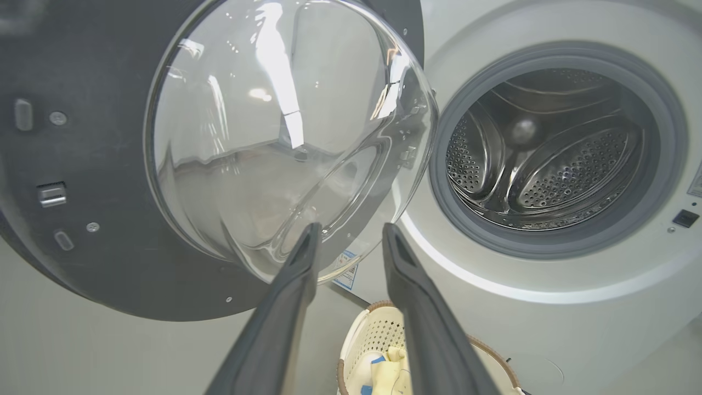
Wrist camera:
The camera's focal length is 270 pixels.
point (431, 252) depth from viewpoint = 534 mm.
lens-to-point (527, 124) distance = 661 mm.
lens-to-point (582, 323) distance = 430 mm.
